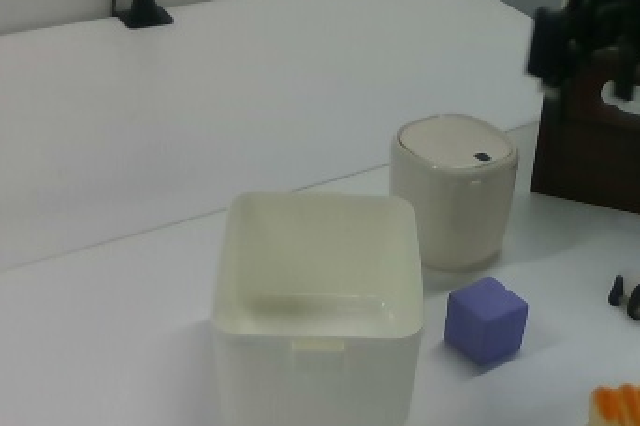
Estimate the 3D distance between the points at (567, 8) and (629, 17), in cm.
5.9
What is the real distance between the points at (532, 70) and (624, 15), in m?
0.09
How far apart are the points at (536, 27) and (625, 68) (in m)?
0.13
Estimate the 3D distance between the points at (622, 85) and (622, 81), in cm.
0.4
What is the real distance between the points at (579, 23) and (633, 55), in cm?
8.9
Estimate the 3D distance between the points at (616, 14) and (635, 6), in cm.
2.5
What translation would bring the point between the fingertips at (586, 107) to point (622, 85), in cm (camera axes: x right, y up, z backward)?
3.5, 2.3, -1.8
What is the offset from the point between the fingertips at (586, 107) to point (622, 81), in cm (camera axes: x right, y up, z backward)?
3.4, 2.6, -1.6
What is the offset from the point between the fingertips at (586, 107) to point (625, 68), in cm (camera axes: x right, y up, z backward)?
3.7, 3.7, -0.8
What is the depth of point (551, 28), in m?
0.94
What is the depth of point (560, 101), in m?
0.98
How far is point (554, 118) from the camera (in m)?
0.99
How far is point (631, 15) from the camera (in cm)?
99.6
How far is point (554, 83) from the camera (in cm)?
97.2
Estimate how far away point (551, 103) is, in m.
0.98
